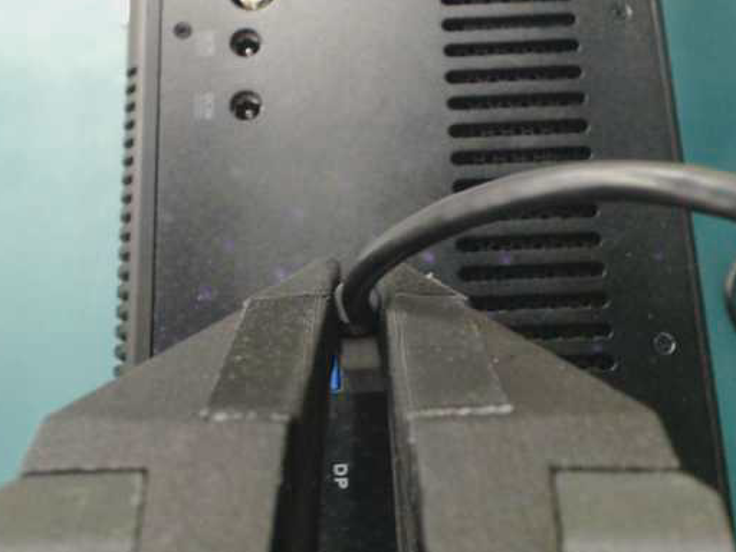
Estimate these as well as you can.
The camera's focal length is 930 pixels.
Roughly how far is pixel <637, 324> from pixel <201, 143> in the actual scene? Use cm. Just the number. 10.3
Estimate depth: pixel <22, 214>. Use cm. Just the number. 44.6
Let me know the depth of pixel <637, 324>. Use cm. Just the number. 19.5
